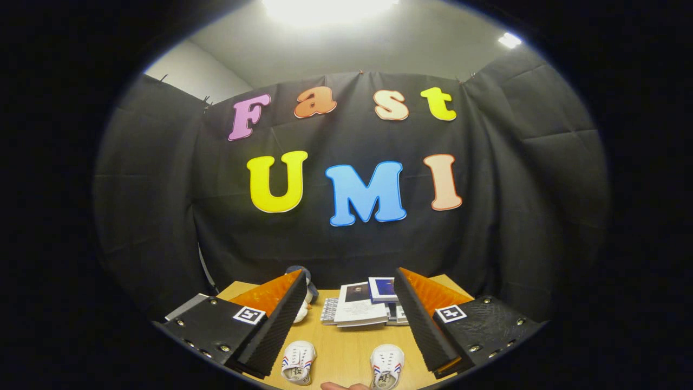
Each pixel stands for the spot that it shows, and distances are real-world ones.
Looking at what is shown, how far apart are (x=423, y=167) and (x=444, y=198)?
0.199 m

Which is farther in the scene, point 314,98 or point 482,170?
point 314,98

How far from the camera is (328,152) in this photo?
81.7 centimetres

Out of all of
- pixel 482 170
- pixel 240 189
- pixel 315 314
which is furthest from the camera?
pixel 240 189

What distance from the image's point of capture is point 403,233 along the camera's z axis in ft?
2.634

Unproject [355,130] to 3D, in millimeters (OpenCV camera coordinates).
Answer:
(20, -404, 808)

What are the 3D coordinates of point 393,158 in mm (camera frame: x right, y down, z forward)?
(194, -232, 797)

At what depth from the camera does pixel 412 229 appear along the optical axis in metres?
0.800

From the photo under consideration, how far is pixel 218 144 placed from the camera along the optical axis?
2.829ft

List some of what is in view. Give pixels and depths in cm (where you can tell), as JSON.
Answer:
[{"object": "wooden table", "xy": [346, 352]}, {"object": "plush toy", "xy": [311, 292], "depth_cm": 62.8}, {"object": "person", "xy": [344, 386]}]

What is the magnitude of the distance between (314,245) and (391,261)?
0.385m

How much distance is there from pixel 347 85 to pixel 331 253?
1063 millimetres

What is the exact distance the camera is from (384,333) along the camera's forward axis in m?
0.441

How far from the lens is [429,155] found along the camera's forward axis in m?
0.785

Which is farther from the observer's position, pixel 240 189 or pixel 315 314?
pixel 240 189

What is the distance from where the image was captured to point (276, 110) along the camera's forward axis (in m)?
0.854

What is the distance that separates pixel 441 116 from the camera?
0.780m

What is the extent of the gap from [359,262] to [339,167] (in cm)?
52.7
